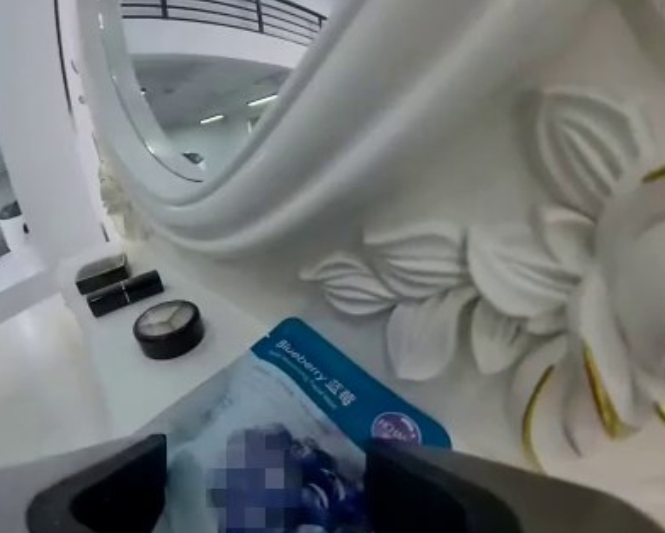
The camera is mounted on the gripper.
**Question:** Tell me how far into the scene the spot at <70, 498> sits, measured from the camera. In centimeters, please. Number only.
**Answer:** 2.0

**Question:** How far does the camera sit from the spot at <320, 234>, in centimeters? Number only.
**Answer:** 11.3

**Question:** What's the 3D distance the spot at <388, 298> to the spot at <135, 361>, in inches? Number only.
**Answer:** 6.5

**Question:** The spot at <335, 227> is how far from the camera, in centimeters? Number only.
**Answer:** 10.7

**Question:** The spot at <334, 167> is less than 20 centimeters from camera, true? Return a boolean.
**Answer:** True

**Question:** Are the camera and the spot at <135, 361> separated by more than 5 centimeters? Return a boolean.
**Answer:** True

